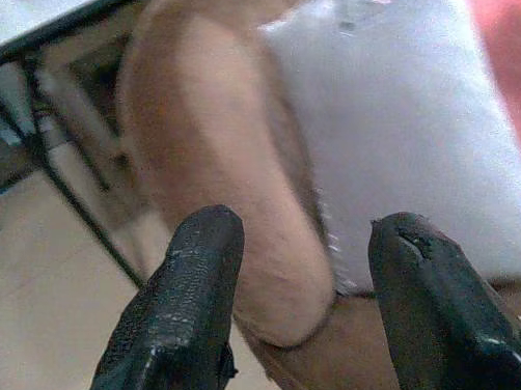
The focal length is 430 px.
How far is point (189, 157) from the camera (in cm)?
46.9
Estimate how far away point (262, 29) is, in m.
0.601
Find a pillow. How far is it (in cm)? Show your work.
Position in the image: (398, 103)
Edge pixels: (315, 184), (502, 102)
Size in pixels = sqrt((502 - 315)^2 + (184 - 102)^2) = 204 px
Actual size ≈ 22.1 cm
Depth = focal length * actual size / size in pixels = 430 * 22.1 / 204 = 46.6 cm
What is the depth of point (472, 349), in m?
0.060
